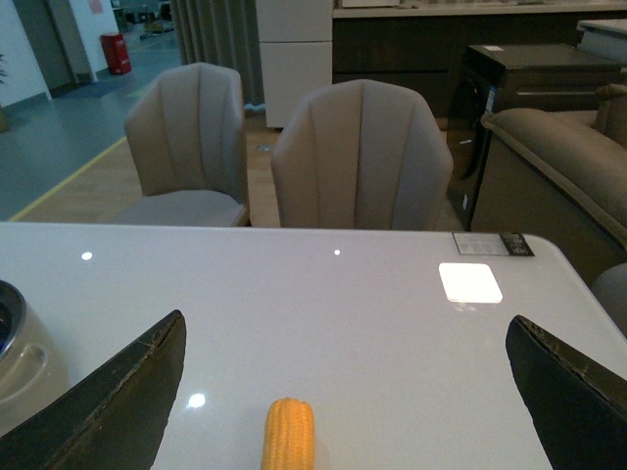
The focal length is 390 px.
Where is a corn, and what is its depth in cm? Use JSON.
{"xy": [289, 437], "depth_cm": 35.2}
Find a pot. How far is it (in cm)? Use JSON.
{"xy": [23, 370], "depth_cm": 37.5}
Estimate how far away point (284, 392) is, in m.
0.483
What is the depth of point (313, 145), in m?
1.033
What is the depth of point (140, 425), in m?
0.079
